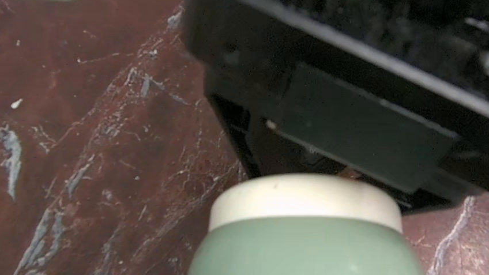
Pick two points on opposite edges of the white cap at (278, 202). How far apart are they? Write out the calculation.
True size: about 4.1 cm
Edge pixels: (214, 202), (396, 203)
Size in pixels = sqrt((396 - 214)^2 + (203 - 202)^2) = 182 px
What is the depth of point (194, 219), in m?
0.165
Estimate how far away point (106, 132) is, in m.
0.183
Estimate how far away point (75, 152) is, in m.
0.179
